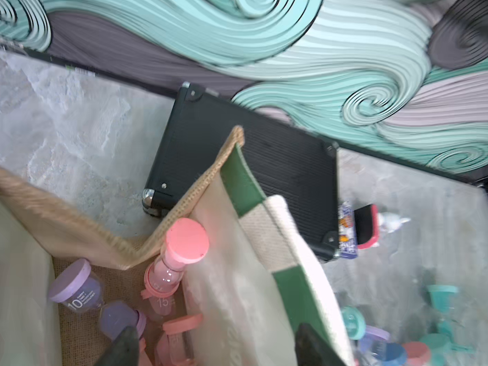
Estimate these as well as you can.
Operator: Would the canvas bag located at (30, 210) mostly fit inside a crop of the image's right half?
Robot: no
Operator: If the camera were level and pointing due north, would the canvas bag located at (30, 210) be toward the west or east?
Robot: west
